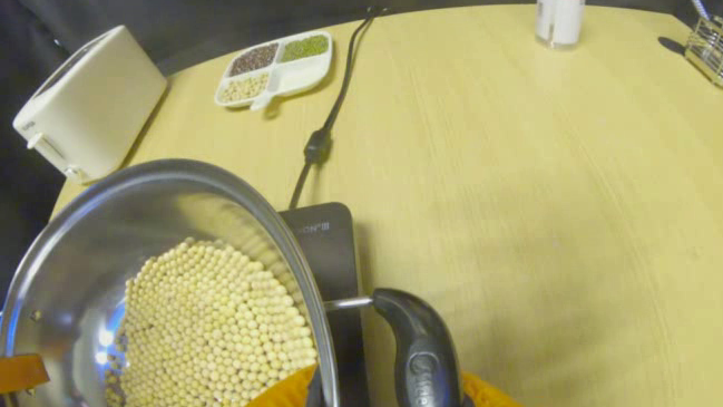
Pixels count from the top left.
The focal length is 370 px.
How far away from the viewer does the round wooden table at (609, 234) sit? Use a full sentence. The camera sees the round wooden table at (609, 234) at a depth of 235 mm.
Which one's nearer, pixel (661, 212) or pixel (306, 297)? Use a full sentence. Of pixel (661, 212) and pixel (306, 297), the lower depth value goes to pixel (306, 297).
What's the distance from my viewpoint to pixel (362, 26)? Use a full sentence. Pixel (362, 26) lies at roughly 485 mm from the camera.
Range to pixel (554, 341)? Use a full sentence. The distance between the lens and pixel (554, 341) is 202 mm.
